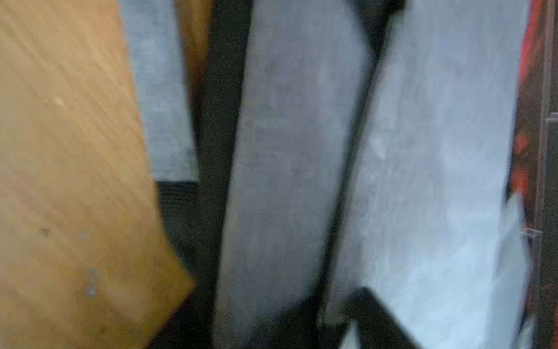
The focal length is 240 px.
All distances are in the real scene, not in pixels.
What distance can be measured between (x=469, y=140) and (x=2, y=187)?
0.679 feet

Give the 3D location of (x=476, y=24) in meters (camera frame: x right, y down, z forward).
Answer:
(0.112, -0.080, 0.137)

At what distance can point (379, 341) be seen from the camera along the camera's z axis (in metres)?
0.072

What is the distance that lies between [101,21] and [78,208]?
5.0 cm

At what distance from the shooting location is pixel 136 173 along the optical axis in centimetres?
7.5

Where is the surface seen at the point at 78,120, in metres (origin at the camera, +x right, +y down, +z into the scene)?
(-0.057, -0.014, 0.065)

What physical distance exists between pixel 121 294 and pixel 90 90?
0.060 meters

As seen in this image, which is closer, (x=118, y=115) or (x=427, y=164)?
(x=118, y=115)

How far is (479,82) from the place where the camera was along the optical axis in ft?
0.484

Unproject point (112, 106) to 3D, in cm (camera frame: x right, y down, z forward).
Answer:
(-5.0, -1.9, 6.8)

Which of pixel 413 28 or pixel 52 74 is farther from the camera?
pixel 413 28

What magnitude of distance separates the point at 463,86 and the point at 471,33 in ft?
0.093

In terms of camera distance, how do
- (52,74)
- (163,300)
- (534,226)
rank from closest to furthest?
(52,74), (163,300), (534,226)

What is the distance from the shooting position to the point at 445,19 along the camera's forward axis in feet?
0.373

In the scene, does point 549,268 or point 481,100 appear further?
point 549,268

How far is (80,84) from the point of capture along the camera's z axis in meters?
0.063

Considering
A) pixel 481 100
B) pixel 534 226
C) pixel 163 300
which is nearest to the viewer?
pixel 163 300

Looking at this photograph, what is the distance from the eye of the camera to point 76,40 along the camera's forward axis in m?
0.061

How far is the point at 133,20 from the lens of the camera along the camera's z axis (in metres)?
0.066

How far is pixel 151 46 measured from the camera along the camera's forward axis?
6.9cm

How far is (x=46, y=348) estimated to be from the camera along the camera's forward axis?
68 mm

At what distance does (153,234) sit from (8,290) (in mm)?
35
